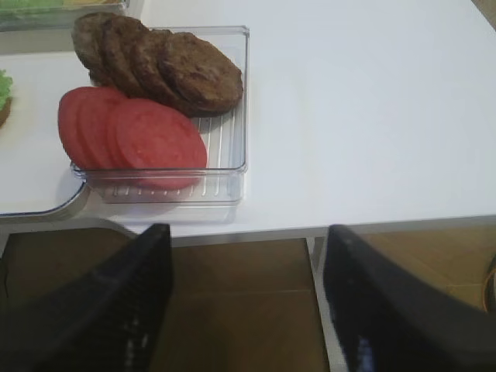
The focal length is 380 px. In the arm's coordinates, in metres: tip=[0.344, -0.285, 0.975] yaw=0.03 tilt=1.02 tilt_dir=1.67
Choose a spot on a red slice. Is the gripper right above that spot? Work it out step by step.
Red slice: pixel (101, 102)
Spot straight below the gripper: (270, 357)
Offset right in the image: about -0.132 m
Offset up in the image: about 0.180 m
Image right, in the arm's axes = (cos(yaw), sin(yaw)) = (cos(0.03), sin(0.03)) = (1.000, 0.030)
Image up, in the arm's axes = (-sin(yaw), cos(yaw)) = (-0.030, 1.000)
Move = offset right * image right + offset up * image up = -0.132 * (1.000, 0.030) + 0.180 * (-0.030, 1.000) = (-0.137, 0.176) m
Target = tip + move = (0.344, -0.285) + (-0.137, 0.176) = (0.207, -0.109) m
Distance to move = sqrt((-0.137)^2 + 0.176^2) = 0.223 m
Lined up (within 0.02 m)? 0.223 >= 0.02, so no
